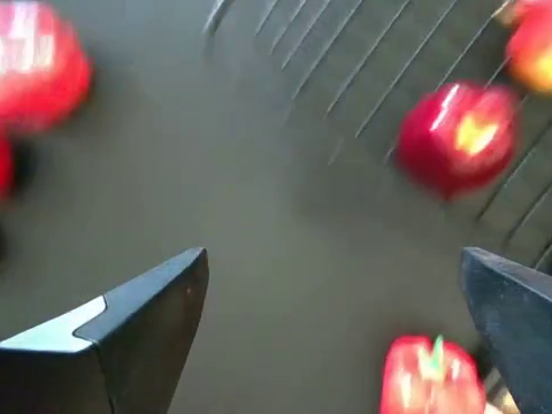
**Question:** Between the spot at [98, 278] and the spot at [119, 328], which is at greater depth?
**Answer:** the spot at [98, 278]

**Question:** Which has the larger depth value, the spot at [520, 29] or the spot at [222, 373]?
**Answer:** the spot at [222, 373]

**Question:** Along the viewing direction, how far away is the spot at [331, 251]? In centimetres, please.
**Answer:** about 28.9 centimeters

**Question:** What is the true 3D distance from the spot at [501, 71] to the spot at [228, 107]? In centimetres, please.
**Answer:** about 20.4 centimeters

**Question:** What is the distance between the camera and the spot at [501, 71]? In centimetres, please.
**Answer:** about 25.6 centimeters

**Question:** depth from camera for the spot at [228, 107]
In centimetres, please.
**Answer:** about 29.2 centimeters

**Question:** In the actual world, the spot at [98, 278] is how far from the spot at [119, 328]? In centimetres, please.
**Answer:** about 28.9 centimeters

